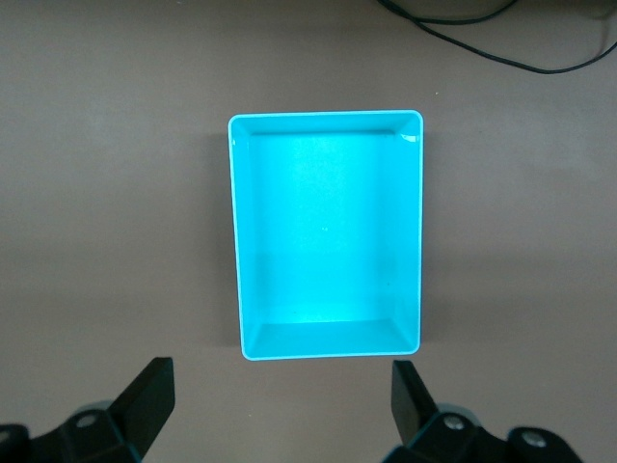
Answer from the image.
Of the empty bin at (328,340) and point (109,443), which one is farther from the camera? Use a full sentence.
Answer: Between point (109,443) and the empty bin at (328,340), the one lying at greater depth is the empty bin at (328,340).
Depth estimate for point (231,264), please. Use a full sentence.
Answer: Relative to the camera, point (231,264) sits at a depth of 57.3 centimetres.
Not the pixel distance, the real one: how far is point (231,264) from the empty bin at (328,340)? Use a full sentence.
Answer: The straight-line distance between point (231,264) and the empty bin at (328,340) is 18.5 centimetres.
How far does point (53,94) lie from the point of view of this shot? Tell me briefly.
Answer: The depth of point (53,94) is 53.1 centimetres.
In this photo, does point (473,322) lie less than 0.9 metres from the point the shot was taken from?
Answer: yes
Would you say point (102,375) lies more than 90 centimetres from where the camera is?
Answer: no
